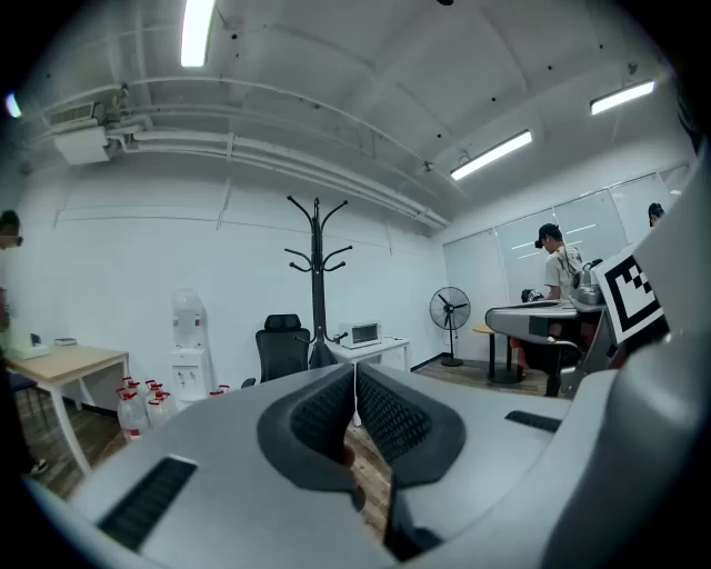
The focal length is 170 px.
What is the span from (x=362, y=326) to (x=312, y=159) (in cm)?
201.6

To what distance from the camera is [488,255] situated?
2.796 m

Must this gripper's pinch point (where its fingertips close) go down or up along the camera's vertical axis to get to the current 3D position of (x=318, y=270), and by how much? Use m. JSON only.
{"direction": "up", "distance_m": 0.113}

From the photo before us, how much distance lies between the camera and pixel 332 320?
2177mm

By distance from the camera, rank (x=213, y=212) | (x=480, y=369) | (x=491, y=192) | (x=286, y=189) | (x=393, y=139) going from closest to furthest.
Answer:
(x=213, y=212), (x=393, y=139), (x=286, y=189), (x=480, y=369), (x=491, y=192)

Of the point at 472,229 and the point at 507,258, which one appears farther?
the point at 472,229

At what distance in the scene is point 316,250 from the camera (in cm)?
78.4

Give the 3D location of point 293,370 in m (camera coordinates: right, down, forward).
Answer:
(-0.617, 0.882, 1.525)

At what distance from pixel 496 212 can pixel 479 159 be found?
1.319m

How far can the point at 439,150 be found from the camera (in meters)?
2.542

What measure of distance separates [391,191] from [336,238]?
44.55 inches

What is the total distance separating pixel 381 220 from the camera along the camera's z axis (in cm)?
305.5

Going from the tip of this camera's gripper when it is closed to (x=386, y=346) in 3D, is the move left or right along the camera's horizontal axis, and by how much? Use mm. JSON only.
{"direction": "right", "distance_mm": 343}

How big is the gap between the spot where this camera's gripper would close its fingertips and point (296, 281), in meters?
2.020

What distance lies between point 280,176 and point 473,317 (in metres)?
4.195

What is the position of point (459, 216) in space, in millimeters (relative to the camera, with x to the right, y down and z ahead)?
(2349, -1516, 3301)

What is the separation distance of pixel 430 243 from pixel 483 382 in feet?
10.216

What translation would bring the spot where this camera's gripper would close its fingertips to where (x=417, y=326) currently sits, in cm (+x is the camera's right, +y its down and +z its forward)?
(117.9, 77.5, 295.6)

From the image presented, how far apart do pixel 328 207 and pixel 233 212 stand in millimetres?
1328

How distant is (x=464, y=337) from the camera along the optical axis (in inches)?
119.43

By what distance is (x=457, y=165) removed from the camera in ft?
9.287

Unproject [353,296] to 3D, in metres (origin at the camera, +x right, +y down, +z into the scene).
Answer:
(-0.021, 0.189, 2.413)

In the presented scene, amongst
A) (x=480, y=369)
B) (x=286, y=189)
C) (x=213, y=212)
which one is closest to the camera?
(x=213, y=212)

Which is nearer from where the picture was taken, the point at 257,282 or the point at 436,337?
the point at 257,282

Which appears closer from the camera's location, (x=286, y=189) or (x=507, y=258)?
(x=286, y=189)

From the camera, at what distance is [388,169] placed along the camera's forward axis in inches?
115.74

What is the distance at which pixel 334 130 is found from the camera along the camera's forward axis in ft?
7.087
